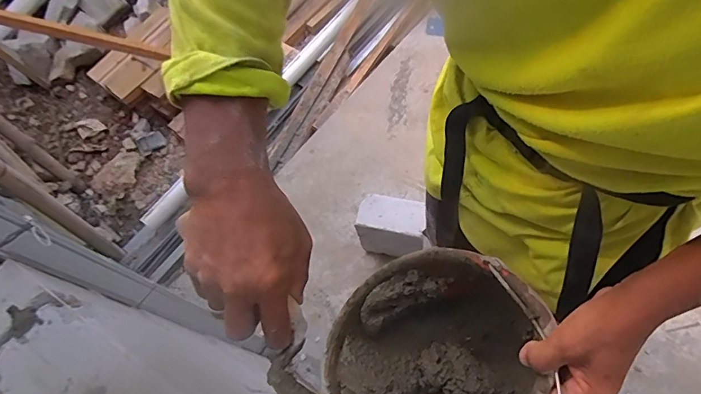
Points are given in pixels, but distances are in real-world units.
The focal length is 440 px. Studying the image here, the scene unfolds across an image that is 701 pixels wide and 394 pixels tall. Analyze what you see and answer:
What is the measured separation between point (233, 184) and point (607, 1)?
25.0 centimetres

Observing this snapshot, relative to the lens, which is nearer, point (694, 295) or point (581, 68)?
point (581, 68)

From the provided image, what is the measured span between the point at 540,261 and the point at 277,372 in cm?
27.2

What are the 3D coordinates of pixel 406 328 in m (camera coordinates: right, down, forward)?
(0.070, 0.163, 0.523)

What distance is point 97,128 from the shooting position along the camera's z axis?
264.7 cm

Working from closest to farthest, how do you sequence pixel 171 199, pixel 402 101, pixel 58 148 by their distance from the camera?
pixel 402 101
pixel 171 199
pixel 58 148

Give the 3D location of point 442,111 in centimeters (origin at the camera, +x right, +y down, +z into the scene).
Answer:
(10.4, -9.3, 48.3)

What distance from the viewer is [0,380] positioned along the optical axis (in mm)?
381

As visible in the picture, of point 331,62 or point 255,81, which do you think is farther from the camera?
point 331,62

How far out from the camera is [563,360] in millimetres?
326

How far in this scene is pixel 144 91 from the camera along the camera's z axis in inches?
99.31

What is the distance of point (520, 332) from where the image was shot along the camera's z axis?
0.480m

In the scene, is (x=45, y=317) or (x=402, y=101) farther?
(x=402, y=101)

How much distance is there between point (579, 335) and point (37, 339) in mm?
442

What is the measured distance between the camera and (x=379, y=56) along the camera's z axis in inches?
93.31

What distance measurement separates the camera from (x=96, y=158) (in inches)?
99.03

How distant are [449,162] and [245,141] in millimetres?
203

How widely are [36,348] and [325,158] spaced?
3.788ft

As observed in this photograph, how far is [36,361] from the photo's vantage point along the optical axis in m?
0.384

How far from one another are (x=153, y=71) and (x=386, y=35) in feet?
4.034

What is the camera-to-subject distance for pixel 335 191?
146.5 cm

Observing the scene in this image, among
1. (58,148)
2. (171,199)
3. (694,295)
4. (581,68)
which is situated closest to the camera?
(581,68)

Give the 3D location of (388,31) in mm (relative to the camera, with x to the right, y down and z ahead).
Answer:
(221, -891, 2453)
